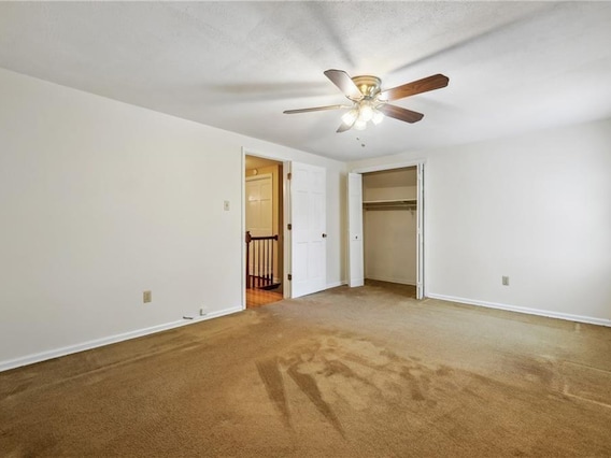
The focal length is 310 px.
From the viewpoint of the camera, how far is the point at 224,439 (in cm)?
166

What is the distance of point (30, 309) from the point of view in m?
2.56

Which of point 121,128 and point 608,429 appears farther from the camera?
point 121,128

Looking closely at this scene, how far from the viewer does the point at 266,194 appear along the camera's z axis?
622 centimetres

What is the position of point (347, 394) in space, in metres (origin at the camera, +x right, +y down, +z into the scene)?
(0.29, 1.11, 2.08)

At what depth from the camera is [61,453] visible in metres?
1.56

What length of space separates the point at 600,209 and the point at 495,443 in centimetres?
330

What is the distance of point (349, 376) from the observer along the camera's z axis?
91.3 inches

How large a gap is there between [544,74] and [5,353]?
4.75 metres

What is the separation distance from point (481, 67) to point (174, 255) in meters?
3.35

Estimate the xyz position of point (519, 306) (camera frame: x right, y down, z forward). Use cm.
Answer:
(280, 102, 405)

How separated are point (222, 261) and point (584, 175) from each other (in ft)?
14.5

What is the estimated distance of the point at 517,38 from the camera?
1.94 metres

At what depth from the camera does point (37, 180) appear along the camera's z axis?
8.47ft

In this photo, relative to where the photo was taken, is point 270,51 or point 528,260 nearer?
point 270,51

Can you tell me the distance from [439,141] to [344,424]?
3.87m

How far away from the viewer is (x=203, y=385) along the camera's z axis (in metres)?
2.21

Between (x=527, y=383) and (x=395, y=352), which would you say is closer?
(x=527, y=383)

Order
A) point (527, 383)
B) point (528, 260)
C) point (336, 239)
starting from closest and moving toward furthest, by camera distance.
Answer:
point (527, 383) < point (528, 260) < point (336, 239)

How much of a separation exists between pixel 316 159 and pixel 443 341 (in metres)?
3.47

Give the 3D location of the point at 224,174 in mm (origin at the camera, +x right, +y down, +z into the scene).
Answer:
(-1022, -684, 3920)

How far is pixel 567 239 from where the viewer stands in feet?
12.1

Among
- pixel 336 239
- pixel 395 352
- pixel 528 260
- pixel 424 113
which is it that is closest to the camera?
pixel 395 352
